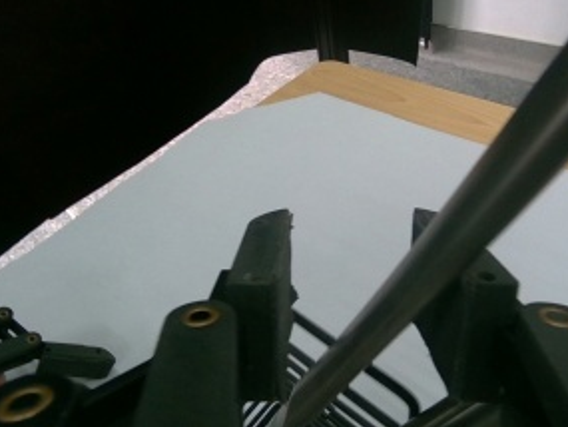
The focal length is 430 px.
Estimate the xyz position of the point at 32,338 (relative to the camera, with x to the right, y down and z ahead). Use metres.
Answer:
(-0.144, 0.072, 0.257)

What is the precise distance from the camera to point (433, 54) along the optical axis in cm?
178.0

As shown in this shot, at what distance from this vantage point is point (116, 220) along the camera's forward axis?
1.289 feet

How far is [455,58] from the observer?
1.728m

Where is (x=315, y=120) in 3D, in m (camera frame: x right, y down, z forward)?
(0.033, -0.094, 0.442)

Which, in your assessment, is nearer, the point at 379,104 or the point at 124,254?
the point at 124,254

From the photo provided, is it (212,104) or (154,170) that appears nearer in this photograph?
(154,170)

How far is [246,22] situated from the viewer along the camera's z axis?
1.404 m

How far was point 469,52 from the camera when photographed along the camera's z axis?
5.673ft

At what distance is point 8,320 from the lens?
26.0 centimetres

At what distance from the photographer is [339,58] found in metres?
1.533

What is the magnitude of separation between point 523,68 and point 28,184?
1.650 m

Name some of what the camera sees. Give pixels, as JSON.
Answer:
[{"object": "long shiny metal handle", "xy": [499, 182]}]

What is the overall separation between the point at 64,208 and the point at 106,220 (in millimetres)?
859

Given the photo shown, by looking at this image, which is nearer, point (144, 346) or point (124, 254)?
point (144, 346)

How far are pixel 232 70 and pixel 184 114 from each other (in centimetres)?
22.7

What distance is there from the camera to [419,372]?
24.7 cm

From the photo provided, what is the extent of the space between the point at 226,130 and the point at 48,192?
2.746ft
